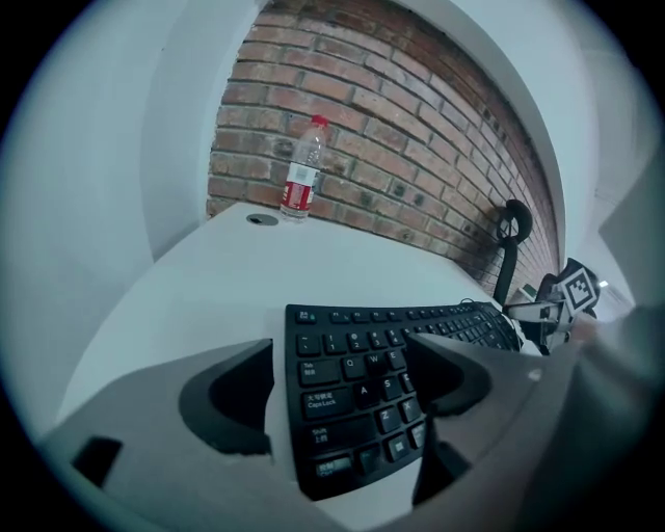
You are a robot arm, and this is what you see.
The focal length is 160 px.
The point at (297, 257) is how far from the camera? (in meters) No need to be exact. about 0.23m
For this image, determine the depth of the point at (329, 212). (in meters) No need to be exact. about 0.41m
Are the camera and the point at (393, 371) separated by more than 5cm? yes
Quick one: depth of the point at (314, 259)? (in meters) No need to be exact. about 0.24m
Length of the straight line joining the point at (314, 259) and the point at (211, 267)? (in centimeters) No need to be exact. about 14cm
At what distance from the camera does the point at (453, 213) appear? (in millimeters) about 472mm
